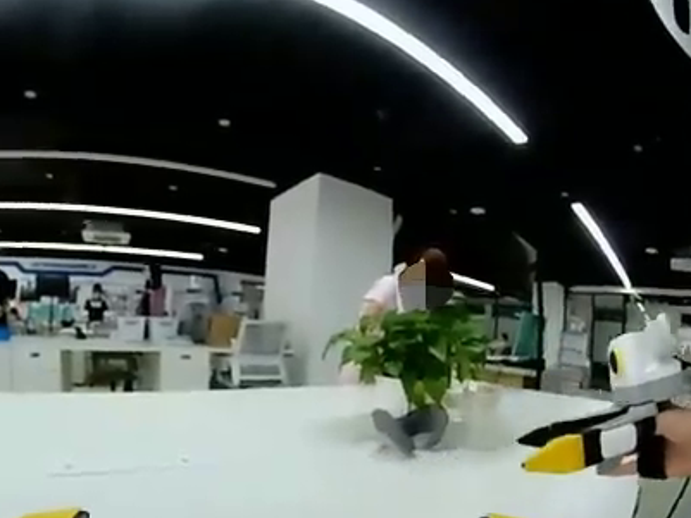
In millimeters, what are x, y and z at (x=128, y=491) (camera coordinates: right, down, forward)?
(-286, 301, 347)

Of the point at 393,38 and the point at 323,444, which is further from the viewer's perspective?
the point at 393,38

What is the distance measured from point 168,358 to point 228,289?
285.9 cm

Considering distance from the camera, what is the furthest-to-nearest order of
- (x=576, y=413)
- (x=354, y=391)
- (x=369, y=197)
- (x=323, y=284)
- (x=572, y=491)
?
(x=369, y=197), (x=323, y=284), (x=354, y=391), (x=576, y=413), (x=572, y=491)

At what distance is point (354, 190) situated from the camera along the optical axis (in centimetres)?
357.0

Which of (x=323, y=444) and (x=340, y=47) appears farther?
(x=340, y=47)

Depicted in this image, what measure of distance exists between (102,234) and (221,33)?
382.5 cm

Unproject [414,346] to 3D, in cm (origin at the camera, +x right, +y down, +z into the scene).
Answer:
(14.8, 18.0, 74.6)

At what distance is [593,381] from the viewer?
15.597ft

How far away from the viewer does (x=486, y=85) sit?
1985 mm

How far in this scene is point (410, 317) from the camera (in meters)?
0.813

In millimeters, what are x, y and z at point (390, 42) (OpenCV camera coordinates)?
(272, -1150, 1661)

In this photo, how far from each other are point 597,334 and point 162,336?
20.314ft

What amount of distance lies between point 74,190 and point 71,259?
49.65 inches

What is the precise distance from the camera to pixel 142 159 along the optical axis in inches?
115.35

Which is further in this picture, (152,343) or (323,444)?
(152,343)

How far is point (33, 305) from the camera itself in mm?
3532

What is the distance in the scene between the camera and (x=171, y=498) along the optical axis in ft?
1.168

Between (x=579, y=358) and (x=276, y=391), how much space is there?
5.752 meters

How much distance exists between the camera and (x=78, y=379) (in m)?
2.578

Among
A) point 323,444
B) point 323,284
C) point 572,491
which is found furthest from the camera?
point 323,284

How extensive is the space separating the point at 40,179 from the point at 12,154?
0.708 metres

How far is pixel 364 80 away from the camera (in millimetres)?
2133
